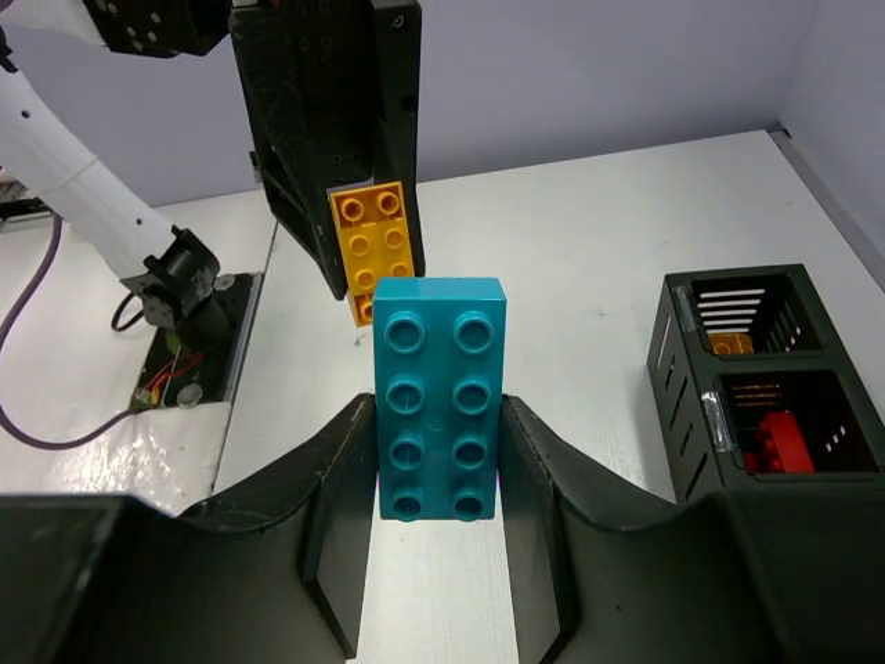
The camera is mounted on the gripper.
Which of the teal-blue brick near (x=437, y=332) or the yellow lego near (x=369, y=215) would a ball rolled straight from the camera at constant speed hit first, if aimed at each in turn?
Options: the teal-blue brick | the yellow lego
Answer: the teal-blue brick
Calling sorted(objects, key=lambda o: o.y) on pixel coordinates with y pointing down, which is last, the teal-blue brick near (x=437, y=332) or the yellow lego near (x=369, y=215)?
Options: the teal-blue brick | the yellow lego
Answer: the teal-blue brick
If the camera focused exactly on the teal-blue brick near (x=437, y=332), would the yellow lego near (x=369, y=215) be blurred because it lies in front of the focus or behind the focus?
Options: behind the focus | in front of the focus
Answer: behind the focus
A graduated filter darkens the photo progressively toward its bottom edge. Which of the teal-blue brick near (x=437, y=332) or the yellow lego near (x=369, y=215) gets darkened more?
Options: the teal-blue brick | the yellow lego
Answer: the teal-blue brick
